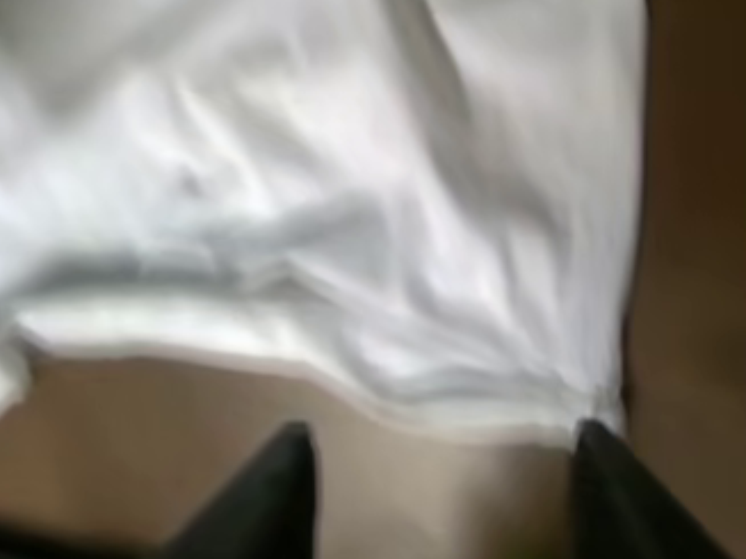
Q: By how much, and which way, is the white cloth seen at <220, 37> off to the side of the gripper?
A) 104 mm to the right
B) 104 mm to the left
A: B
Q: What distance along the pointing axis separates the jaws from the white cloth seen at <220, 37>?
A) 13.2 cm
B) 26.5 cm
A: B
